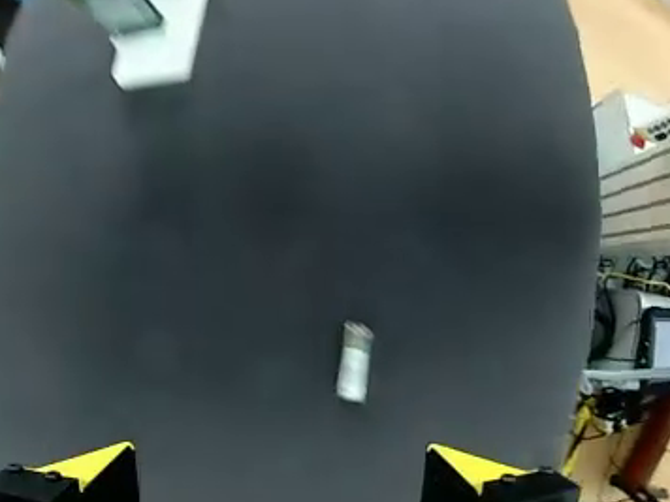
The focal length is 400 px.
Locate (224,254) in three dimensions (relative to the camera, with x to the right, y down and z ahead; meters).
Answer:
(-0.085, 0.002, 0.300)

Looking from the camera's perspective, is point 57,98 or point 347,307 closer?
point 347,307

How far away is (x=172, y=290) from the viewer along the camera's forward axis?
0.982ft

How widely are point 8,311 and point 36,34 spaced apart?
358 millimetres

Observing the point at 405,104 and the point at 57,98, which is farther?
the point at 57,98

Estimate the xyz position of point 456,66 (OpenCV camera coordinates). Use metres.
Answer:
(0.108, -0.161, 0.307)

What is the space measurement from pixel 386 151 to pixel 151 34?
23.3 cm

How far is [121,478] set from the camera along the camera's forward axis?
0.080 meters

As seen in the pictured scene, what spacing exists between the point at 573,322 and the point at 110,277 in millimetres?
392

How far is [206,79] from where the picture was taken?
320 millimetres

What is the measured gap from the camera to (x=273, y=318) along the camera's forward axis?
291 millimetres

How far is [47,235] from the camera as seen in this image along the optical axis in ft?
1.029

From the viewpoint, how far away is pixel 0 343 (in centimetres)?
30.4

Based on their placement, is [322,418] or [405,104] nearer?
[322,418]

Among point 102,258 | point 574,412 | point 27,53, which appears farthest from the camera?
point 27,53

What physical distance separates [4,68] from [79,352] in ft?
1.319

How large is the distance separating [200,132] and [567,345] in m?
0.349

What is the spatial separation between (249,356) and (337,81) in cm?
23.4

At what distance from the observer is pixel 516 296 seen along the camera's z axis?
282 millimetres

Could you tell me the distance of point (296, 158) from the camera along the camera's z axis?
305mm

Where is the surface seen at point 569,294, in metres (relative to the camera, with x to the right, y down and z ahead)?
(0.191, 0.028, 0.280)

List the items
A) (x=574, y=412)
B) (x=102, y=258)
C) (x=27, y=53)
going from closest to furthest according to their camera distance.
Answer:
(x=574, y=412), (x=102, y=258), (x=27, y=53)

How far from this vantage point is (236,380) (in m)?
0.287
